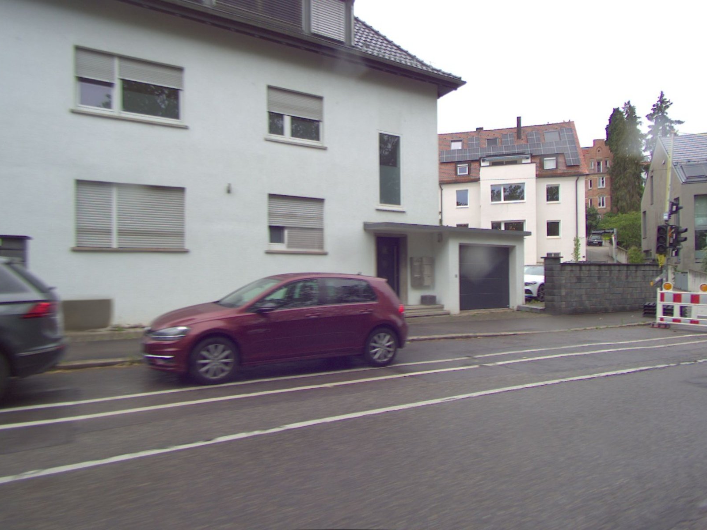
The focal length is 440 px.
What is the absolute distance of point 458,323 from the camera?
453 inches

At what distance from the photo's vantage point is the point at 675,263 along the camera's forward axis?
3484 cm

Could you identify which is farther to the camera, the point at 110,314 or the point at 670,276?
the point at 670,276

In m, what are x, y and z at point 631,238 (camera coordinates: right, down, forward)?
(30.20, -2.77, 47.88)

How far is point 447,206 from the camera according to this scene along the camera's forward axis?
4074 centimetres

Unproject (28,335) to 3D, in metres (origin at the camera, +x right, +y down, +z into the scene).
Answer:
(-3.57, 0.74, 4.70)

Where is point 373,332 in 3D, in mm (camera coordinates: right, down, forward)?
(319, 1045, 6994)

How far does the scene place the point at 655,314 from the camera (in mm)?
13079

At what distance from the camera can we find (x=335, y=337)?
21.6 ft

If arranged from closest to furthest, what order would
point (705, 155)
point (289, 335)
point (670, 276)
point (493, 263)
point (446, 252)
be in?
1. point (289, 335)
2. point (446, 252)
3. point (493, 263)
4. point (670, 276)
5. point (705, 155)

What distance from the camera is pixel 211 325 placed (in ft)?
18.8

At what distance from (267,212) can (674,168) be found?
3709 cm

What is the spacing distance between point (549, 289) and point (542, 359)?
7933mm

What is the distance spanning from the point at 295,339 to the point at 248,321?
748 mm

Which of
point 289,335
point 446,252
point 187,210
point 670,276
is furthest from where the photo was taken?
point 670,276

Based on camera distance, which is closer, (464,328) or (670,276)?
(464,328)

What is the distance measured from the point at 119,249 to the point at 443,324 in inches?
319

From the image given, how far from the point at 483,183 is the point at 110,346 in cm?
3433

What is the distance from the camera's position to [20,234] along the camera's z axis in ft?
25.1

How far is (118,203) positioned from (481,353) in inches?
343

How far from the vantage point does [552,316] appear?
45.0 feet

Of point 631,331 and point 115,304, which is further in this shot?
point 631,331

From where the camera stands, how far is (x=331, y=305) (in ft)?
21.7
